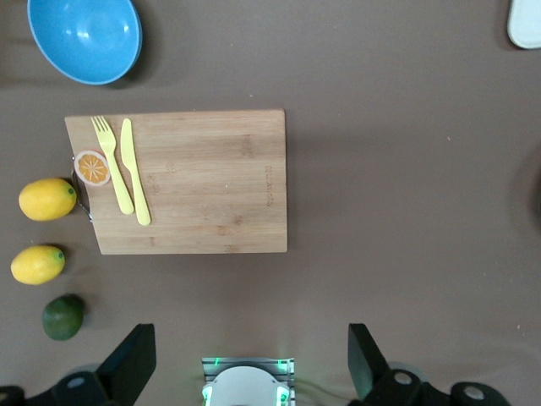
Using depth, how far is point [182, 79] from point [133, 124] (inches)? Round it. 4
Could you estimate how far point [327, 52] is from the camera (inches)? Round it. 18
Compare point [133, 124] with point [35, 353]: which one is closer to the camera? point [133, 124]
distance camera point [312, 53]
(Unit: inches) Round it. 18
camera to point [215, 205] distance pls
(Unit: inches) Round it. 21
